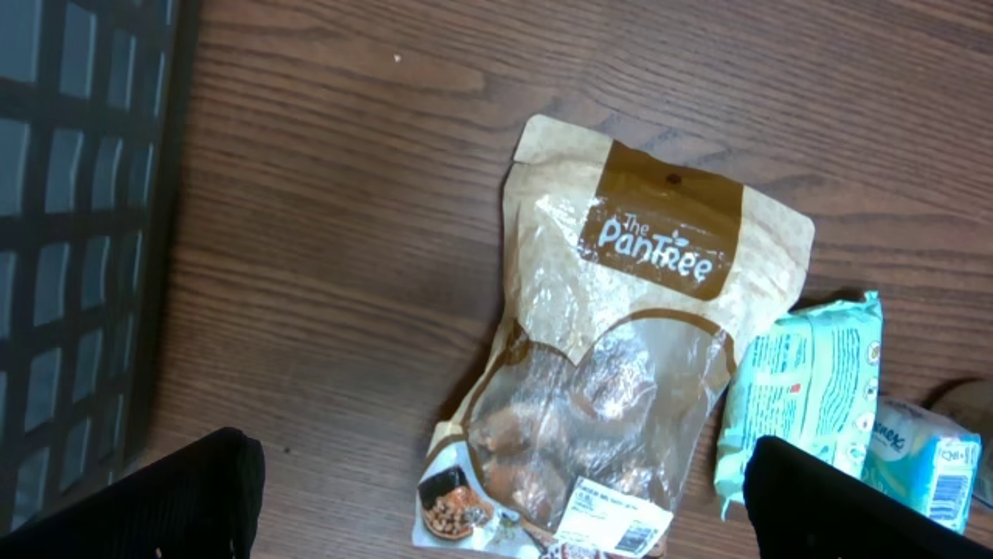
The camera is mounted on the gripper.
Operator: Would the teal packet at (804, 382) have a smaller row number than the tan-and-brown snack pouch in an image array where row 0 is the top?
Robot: no
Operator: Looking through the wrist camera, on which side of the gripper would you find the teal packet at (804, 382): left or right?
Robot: right
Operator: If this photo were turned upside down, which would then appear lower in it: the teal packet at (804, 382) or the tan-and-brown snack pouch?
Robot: the tan-and-brown snack pouch
